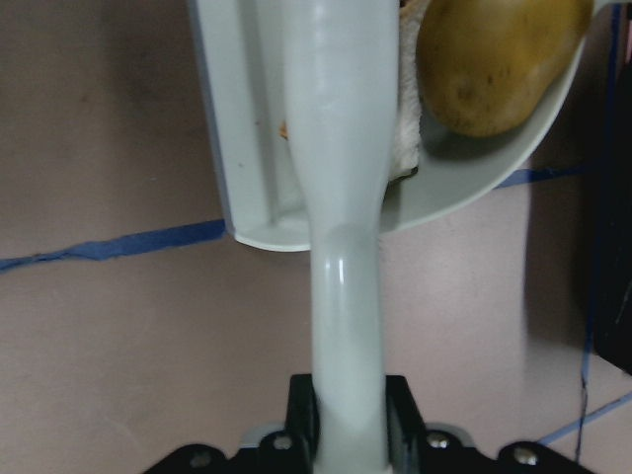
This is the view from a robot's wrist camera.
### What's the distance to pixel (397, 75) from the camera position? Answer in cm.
15.6 cm

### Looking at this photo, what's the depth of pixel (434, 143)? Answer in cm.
25.4 cm

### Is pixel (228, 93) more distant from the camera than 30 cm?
nope

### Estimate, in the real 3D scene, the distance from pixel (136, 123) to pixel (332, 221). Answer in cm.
11.1 cm

